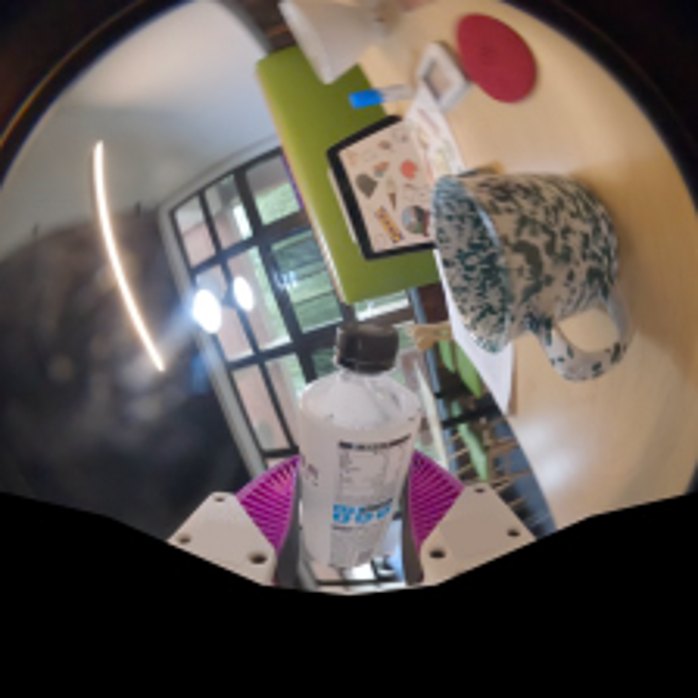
[request] Does the green mat located at x=322, y=126 lie beyond 1 ft of the camera? True or false?
[reply] True.
[request] How far away does point x=185, y=462 sit from the point where this was shot?
[reply] 7.2 ft.
[request] How far off is point x=250, y=157 from whoever took this picture?
[reply] 7.1 ft.
[request] What's the depth to point x=285, y=297?
[reply] 9.3 ft.
[request] Which one's nearer, point x=294, y=216 or point x=182, y=503?
[reply] Point x=182, y=503.
[request] depth check: point x=272, y=431 vs point x=225, y=144, which is farther
[reply] Point x=272, y=431.
[request] What's the length of the vector from point x=182, y=503 to the green mat located at x=322, y=126?
[reply] 10.1 ft.
[request] In three-dimensional space, how far apart are point x=185, y=462 and point x=250, y=157?
[reply] 10.6 ft.
